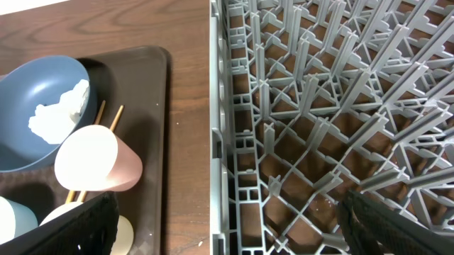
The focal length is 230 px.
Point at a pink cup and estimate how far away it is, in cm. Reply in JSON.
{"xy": [98, 163], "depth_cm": 25.3}
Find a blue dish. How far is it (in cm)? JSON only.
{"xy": [35, 84], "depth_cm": 41.0}
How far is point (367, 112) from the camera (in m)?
0.30
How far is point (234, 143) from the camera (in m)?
0.31
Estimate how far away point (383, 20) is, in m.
0.35
